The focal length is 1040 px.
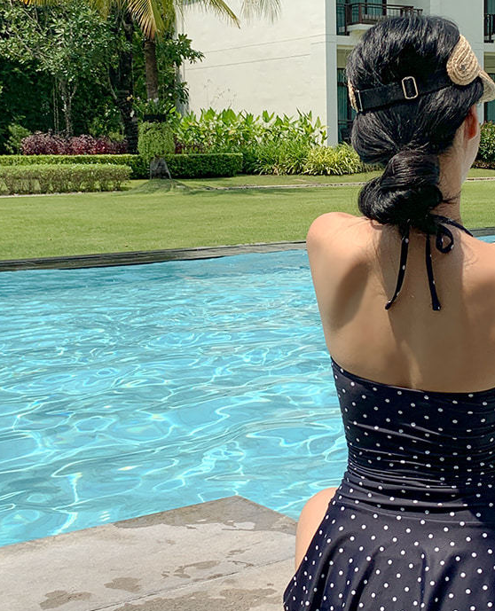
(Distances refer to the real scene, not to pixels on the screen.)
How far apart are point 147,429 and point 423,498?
4.65m

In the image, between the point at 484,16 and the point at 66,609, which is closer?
the point at 66,609

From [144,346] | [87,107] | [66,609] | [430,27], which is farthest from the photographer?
[87,107]

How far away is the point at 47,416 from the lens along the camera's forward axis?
6838 mm

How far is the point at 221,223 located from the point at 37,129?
2142 cm

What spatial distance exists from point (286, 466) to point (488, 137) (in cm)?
2700

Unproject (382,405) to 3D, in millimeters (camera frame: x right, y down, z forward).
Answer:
(272, 201, 2085)

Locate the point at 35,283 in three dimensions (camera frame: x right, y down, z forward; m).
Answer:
(-2.17, -0.24, 10.86)

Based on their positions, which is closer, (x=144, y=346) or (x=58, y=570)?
(x=58, y=570)

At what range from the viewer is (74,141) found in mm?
29397

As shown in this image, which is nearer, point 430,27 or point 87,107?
point 430,27

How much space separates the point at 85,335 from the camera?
890 centimetres

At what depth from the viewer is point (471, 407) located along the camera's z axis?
2020 mm

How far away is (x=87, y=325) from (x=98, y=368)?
1.43 meters

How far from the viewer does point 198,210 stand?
18854mm

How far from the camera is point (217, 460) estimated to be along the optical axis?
20.0 feet

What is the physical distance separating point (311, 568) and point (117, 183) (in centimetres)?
2419

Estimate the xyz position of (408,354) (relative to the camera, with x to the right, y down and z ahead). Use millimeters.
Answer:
(316, 96, 2027)

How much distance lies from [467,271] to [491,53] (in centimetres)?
3629

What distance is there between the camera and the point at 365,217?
82.5 inches

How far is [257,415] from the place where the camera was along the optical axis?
6842 millimetres

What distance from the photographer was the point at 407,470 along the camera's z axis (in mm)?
2077

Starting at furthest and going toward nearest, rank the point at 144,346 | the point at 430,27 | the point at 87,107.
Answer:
the point at 87,107
the point at 144,346
the point at 430,27
